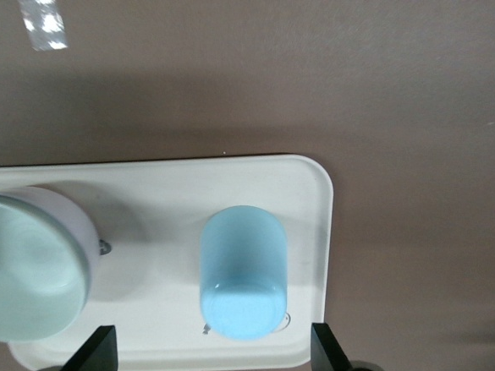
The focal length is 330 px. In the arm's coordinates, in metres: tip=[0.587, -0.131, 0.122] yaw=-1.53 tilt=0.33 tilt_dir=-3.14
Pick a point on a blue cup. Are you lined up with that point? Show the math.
Blue cup: pixel (244, 280)
Spot straight below the gripper: (220, 270)
Error right in the image ≈ 0.015 m
Error up in the image ≈ -0.001 m
Image right, in the arm's axes = (cos(yaw), sin(yaw)) = (cos(-1.53), sin(-1.53)) = (0.041, -0.999)
Image up, in the arm's axes = (-sin(yaw), cos(yaw)) = (0.999, 0.041)
Move = error right · image right + error up · image up = 0.015 · (0.041, -0.999) + (-0.001) · (0.999, 0.041) = (0.000, -0.015) m
Goal = tip + move = (0.587, -0.131) + (0.000, -0.015) = (0.587, -0.146) m
Distance to move = √(0.000² + (-0.015)²) = 0.015 m
Lined up (within 0.02 m)? 0.015 < 0.02, so yes
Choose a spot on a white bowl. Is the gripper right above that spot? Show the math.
White bowl: pixel (31, 249)
Spot straight below the gripper: (220, 270)
Error right in the image ≈ -0.164 m
Error up in the image ≈ -0.018 m (as if seen from straight overhead; perspective puts the point's pixel above the landing spot)
Image right, in the arm's axes = (cos(yaw), sin(yaw)) = (cos(-1.53), sin(-1.53)) = (0.041, -0.999)
Image up, in the arm's axes = (-sin(yaw), cos(yaw)) = (0.999, 0.041)
Move = error right · image right + error up · image up = -0.164 · (0.041, -0.999) + (-0.018) · (0.999, 0.041) = (-0.025, 0.163) m
Goal = tip + move = (0.587, -0.131) + (-0.025, 0.163) = (0.562, 0.032) m
Distance to move = √((-0.025)² + 0.163²) = 0.165 m
Lined up (within 0.02 m)? 0.165 ≥ 0.02, so no
